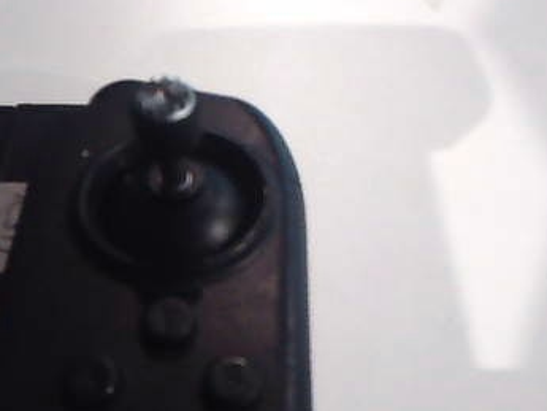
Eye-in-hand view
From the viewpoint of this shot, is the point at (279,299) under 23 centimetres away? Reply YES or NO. YES
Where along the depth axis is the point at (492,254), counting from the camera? About 15.0 centimetres
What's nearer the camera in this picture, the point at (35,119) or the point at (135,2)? The point at (35,119)
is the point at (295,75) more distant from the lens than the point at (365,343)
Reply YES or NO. YES
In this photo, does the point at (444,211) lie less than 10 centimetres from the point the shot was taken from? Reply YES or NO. NO
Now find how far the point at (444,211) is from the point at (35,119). About 8.5 centimetres
